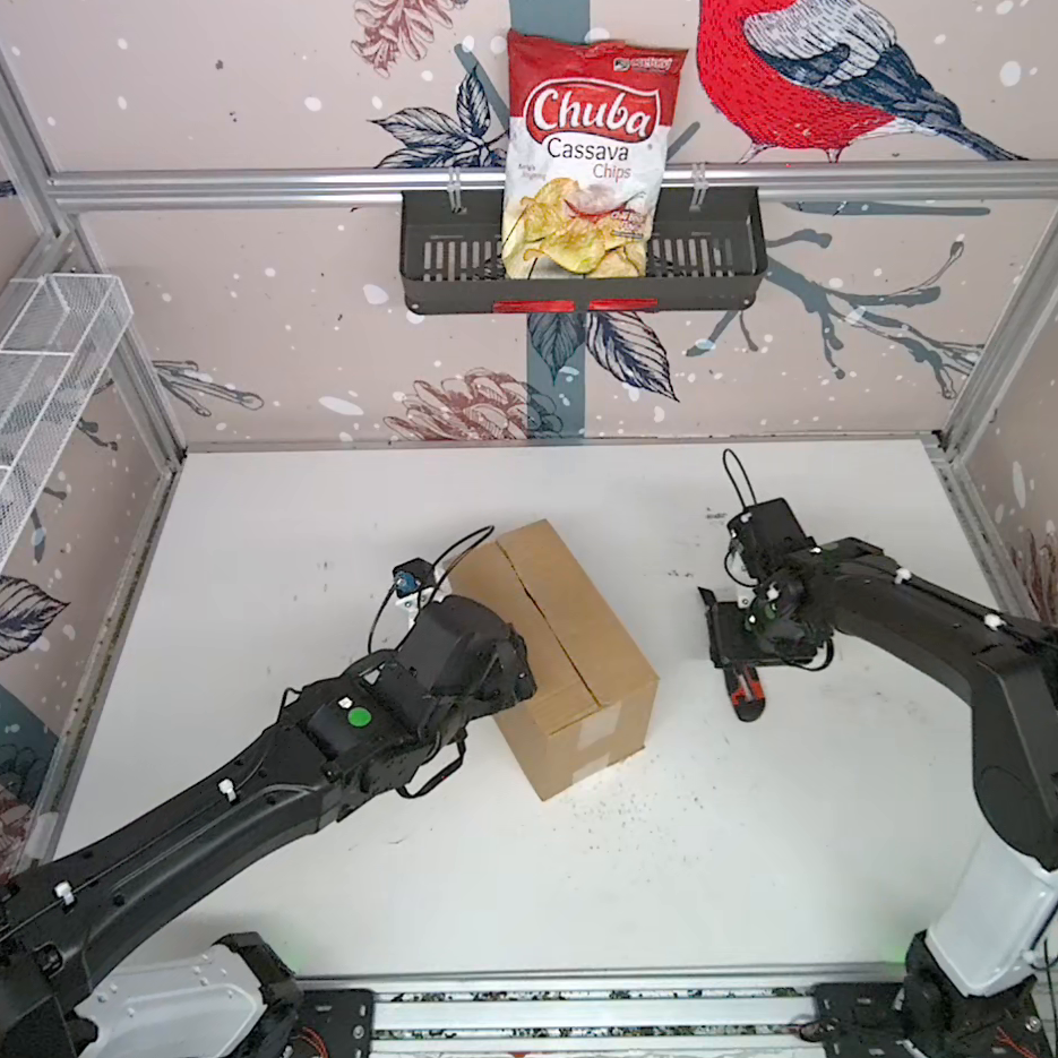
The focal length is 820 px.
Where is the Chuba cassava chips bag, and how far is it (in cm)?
(562, 223), 89.0 cm
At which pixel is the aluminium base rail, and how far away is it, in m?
(603, 1035), 0.756 m
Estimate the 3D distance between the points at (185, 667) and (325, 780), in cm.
56.5
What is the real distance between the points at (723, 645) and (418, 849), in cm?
38.4
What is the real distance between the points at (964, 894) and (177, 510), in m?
1.047
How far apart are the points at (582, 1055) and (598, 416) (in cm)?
82.1
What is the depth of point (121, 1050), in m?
0.512
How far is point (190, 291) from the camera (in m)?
1.084
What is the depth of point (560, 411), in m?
1.245
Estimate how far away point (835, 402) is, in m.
1.236
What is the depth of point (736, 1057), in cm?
73.5
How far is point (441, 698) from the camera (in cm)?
59.9
